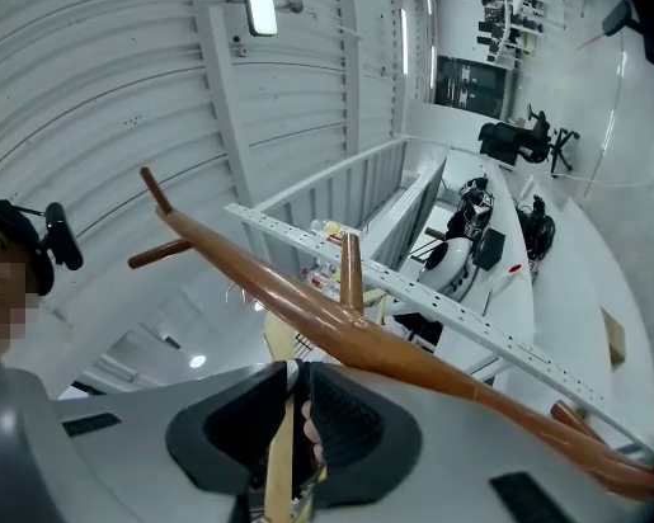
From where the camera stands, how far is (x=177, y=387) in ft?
0.17

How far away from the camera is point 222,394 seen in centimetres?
5.7

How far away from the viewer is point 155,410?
0.04 m

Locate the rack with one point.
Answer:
[311,297]

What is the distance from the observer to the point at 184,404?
46 millimetres

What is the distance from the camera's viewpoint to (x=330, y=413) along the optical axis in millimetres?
79

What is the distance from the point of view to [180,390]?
2.07 inches

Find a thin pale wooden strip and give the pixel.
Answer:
(278, 471)
